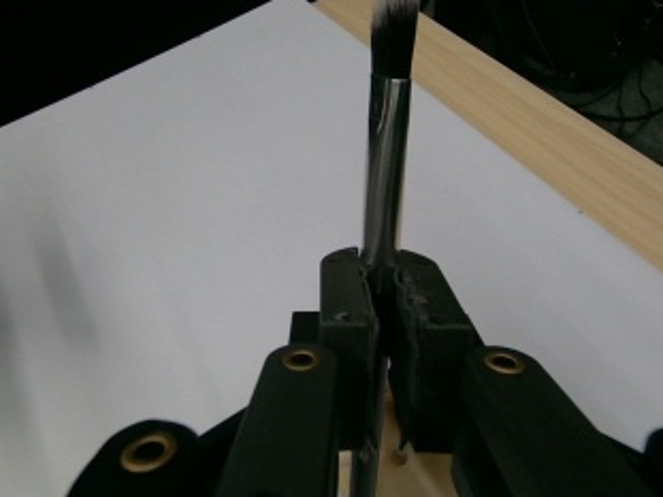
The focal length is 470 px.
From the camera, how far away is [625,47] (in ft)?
4.220

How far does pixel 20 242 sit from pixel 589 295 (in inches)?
16.86

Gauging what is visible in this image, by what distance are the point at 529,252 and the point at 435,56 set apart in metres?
0.253

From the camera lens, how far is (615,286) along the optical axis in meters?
0.299

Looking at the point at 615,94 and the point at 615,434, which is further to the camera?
the point at 615,94

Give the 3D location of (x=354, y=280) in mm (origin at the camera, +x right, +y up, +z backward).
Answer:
(5, -6, -91)

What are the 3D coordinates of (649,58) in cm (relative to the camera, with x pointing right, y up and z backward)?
(97.0, 58.0, -141.6)

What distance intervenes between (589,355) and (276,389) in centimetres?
27.1

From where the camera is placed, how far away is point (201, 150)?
408mm

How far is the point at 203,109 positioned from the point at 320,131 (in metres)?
0.120

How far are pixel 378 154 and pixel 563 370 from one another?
0.245 meters

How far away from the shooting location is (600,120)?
132.3 centimetres

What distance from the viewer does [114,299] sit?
1.101ft

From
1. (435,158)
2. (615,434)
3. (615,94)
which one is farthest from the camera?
(615,94)

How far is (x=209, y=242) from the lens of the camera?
0.353 m

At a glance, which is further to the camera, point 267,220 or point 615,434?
point 267,220

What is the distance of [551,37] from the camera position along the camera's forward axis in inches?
49.22

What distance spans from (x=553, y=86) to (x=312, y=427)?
1.535 meters

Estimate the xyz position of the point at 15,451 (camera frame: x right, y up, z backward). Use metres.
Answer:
(-0.197, -0.126, -0.284)

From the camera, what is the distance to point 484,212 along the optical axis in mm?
340

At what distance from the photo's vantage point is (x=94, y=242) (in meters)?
0.366

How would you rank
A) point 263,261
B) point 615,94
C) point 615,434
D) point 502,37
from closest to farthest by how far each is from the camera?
point 615,434
point 263,261
point 502,37
point 615,94

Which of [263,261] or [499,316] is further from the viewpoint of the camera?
[263,261]
